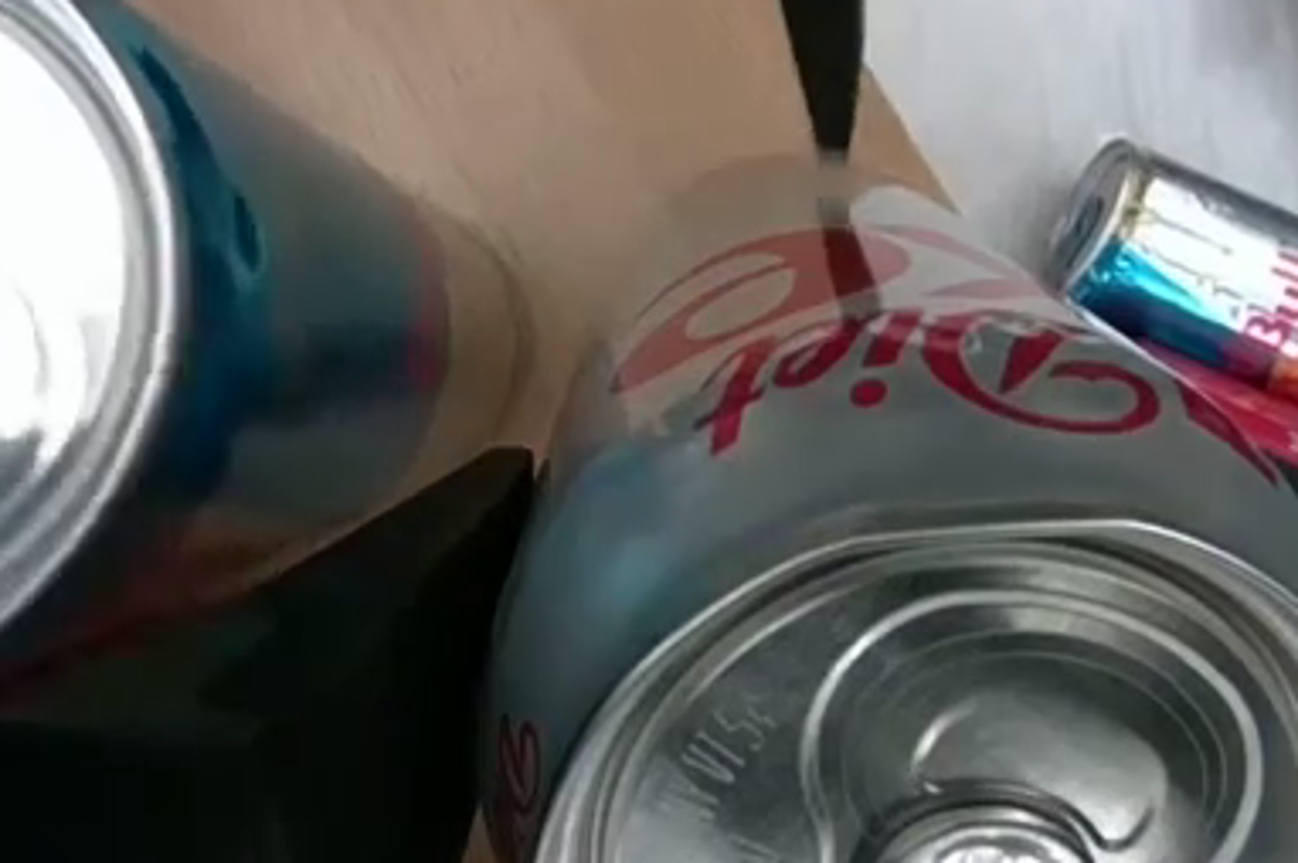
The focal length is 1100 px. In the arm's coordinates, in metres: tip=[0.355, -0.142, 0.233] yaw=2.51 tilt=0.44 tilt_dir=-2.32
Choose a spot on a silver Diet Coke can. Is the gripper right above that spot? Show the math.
Silver Diet Coke can: pixel (946, 633)
Spot straight below the gripper: (852, 494)
Gap right in the image ≈ -0.001 m
Gap up in the image ≈ -0.005 m
Image right, in the arm's axes = (cos(yaw), sin(yaw)) = (cos(2.51), sin(2.51)) = (-0.807, 0.590)
Image up, in the arm's axes = (-sin(yaw), cos(yaw)) = (-0.590, -0.807)
Move = gap right × image right + gap up × image up = -0.001 × (-0.807, 0.590) + (-0.005) × (-0.590, -0.807) = (0.004, 0.003) m
New position = tip + move = (0.355, -0.142) + (0.004, 0.003) = (0.359, -0.139) m
Length of the move = √(0.004² + 0.003²) = 0.005 m
Lined up (within 0.02 m)? 0.005 < 0.02, so yes
